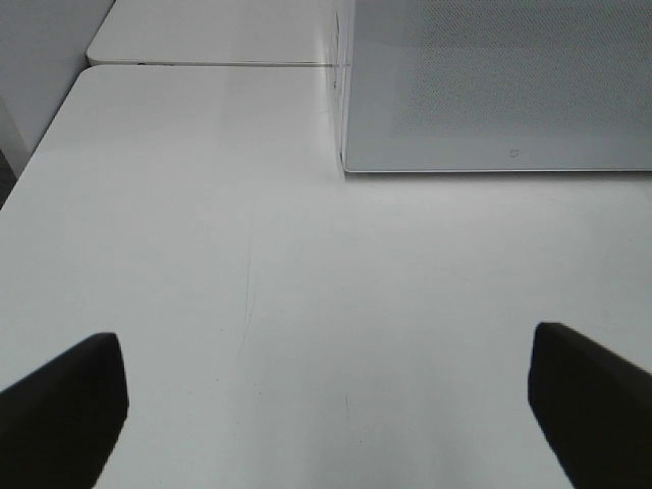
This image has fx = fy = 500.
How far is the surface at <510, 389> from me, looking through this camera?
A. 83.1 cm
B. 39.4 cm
B
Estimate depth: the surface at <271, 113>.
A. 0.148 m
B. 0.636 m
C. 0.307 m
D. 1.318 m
B
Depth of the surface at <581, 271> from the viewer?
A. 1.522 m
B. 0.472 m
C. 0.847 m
B
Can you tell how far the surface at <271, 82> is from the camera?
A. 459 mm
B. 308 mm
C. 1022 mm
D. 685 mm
D
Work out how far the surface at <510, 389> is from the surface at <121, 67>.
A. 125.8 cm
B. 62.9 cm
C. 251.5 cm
B
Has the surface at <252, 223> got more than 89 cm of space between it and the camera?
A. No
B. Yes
A
